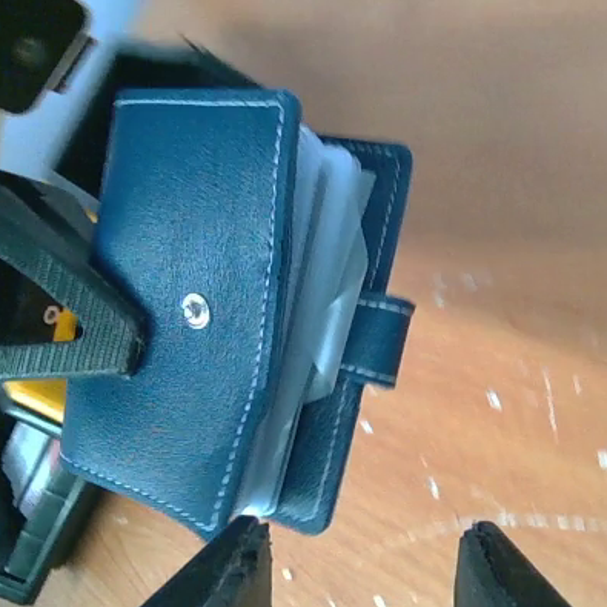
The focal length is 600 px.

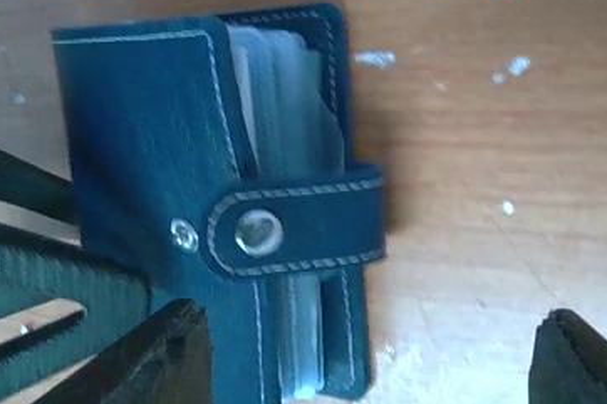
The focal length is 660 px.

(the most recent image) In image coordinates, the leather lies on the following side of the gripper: left.
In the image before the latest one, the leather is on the left.
